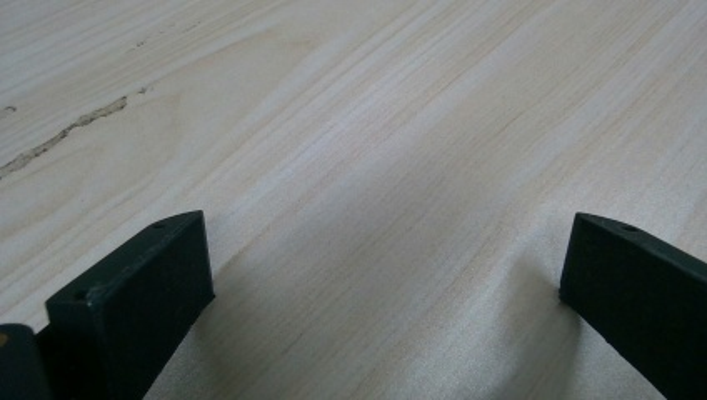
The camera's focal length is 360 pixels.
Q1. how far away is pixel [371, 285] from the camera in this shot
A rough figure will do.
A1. approximately 10 cm

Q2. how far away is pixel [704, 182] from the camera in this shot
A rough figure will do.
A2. approximately 11 cm

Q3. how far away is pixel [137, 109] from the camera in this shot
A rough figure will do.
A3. approximately 12 cm

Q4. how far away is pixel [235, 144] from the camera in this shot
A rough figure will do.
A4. approximately 12 cm

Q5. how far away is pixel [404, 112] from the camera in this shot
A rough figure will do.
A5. approximately 12 cm

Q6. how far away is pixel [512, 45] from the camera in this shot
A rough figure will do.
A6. approximately 14 cm

